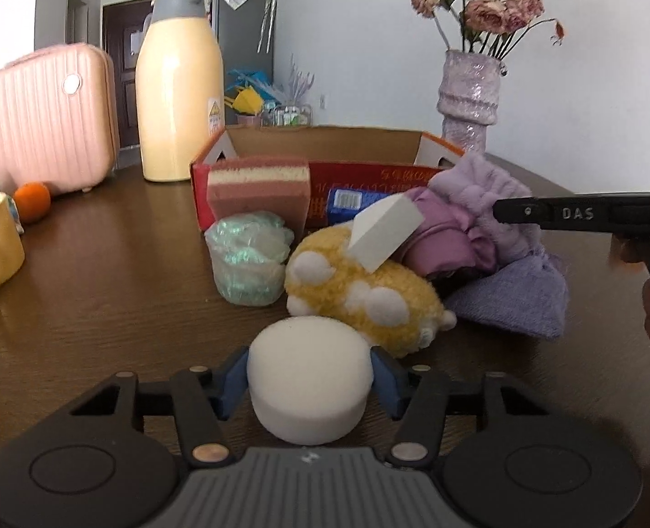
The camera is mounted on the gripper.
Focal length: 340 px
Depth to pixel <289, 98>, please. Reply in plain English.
The z-distance from the camera to pixel <289, 98> is 2.409 meters.
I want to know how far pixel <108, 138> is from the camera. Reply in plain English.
The distance between the lens and pixel <108, 138> is 0.422 meters.
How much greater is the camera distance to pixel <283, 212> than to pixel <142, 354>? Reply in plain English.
Seen from the camera, pixel <283, 212> lies further off than pixel <142, 354> by about 0.047 meters.
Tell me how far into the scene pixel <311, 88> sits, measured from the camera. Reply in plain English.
Judging by eye, pixel <311, 88> is 1.978 meters from the camera.
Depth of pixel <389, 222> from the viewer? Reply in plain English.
The distance between the lens and pixel <389, 222> is 0.183 meters.
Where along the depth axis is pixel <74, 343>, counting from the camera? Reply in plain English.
The camera sees pixel <74, 343> at a depth of 0.186 meters.
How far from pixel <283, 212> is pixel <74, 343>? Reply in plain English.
Going straight from pixel <74, 343> to pixel <283, 212> covers 0.178 meters.
